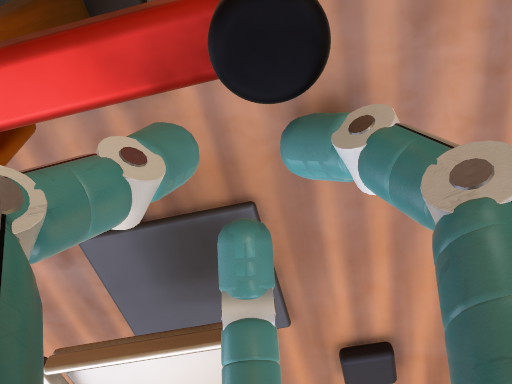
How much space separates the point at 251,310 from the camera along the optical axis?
137 millimetres

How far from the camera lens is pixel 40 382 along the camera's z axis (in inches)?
2.38

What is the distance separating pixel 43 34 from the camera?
0.126 m

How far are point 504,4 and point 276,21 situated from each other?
20.8 cm

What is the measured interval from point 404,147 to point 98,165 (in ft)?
0.209

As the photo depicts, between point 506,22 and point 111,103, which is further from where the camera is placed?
point 506,22

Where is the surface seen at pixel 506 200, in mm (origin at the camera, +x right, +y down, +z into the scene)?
(39, 1, 70)

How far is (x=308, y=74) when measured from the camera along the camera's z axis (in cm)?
10.9

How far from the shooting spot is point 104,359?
24.6 cm

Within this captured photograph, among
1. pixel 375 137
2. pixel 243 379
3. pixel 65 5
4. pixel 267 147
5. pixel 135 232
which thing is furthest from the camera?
pixel 135 232

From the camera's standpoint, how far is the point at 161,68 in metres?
0.127

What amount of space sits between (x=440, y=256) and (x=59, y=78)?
0.111 meters

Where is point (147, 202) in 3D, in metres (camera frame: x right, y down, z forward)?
(-0.026, 0.002, 0.106)

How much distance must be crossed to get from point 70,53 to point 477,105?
0.815 ft

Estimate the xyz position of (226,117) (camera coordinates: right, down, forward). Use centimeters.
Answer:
(-1.9, -4.8, 28.6)

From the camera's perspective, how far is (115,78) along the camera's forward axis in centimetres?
12.8

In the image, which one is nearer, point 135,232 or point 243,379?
point 243,379

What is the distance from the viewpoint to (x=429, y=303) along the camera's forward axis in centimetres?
38.8

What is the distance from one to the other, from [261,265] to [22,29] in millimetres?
132

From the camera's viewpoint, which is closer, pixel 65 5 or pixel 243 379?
pixel 243 379

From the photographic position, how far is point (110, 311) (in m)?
0.392

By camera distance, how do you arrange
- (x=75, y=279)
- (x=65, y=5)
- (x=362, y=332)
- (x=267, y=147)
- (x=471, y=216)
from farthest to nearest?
(x=362, y=332) > (x=75, y=279) > (x=267, y=147) > (x=65, y=5) > (x=471, y=216)

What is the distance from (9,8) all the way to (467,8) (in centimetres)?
23.0
